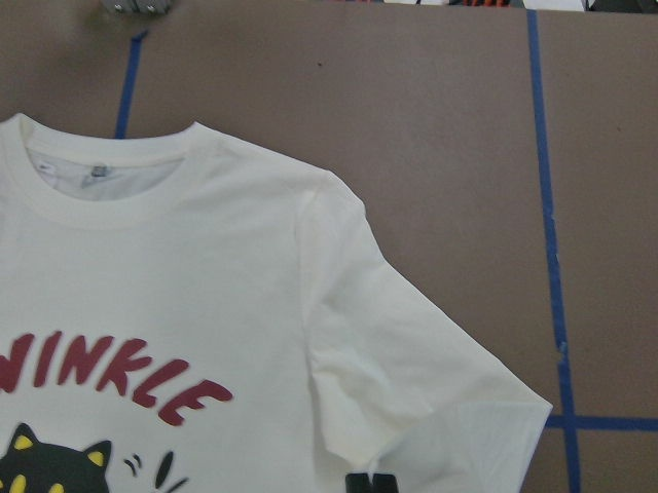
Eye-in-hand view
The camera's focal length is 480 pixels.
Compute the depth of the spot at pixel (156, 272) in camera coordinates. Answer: ~0.411 m
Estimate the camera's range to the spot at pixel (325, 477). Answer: ~0.361 m
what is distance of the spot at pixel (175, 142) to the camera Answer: ~0.448 m
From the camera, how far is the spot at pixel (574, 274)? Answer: ~0.413 m
